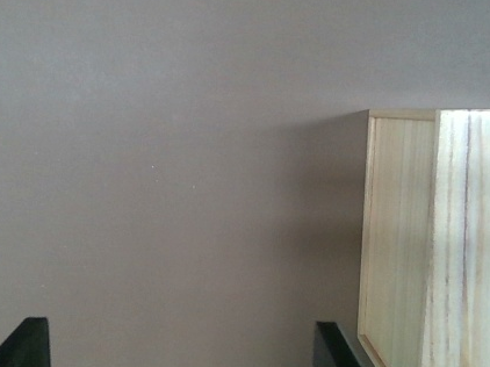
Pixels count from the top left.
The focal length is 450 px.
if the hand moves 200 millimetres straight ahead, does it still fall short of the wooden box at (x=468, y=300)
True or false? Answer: true
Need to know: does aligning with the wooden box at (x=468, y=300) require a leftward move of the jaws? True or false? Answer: false
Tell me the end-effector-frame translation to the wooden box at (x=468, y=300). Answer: right: 274 millimetres, down: 88 millimetres, forward: 286 millimetres
